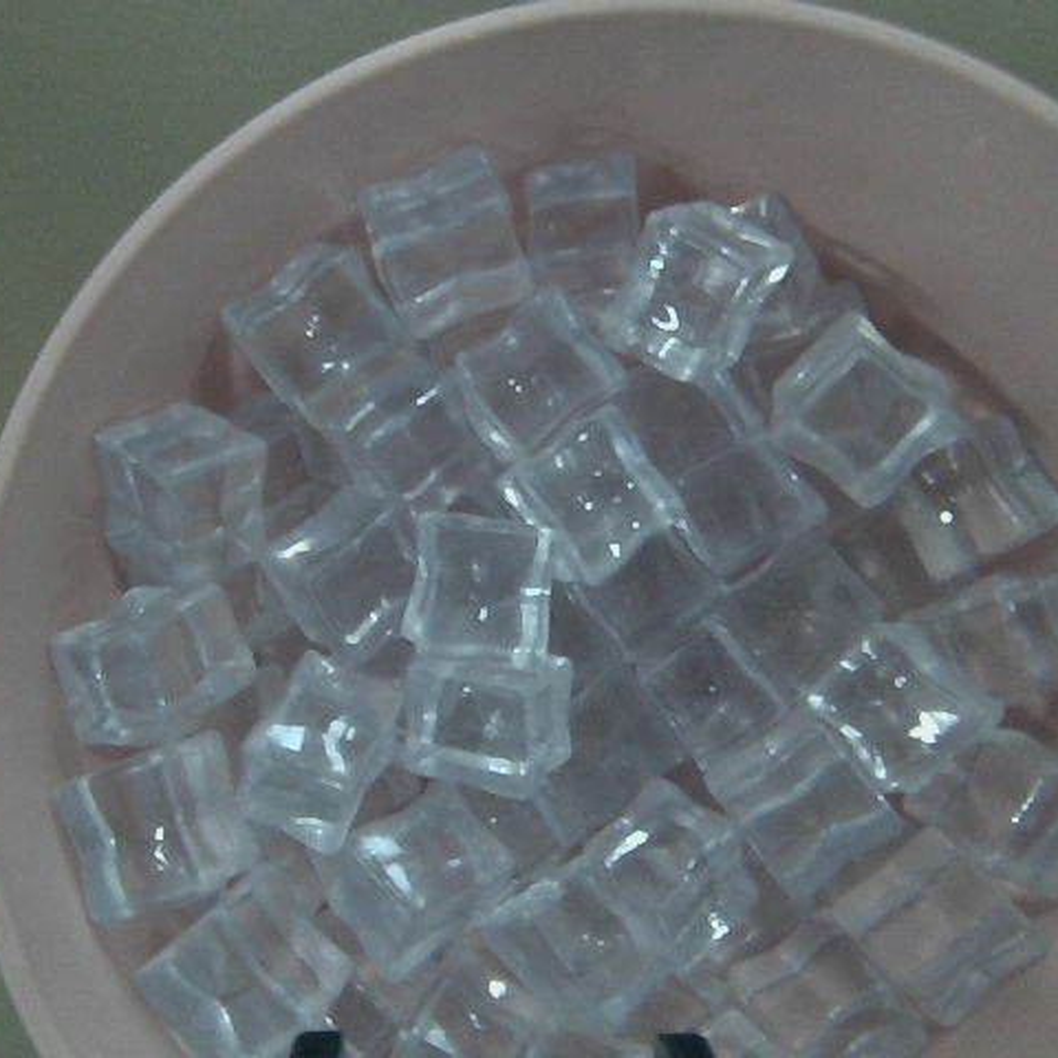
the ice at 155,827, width Edge to edge, the ice at 155,827 spans 0.025 meters.
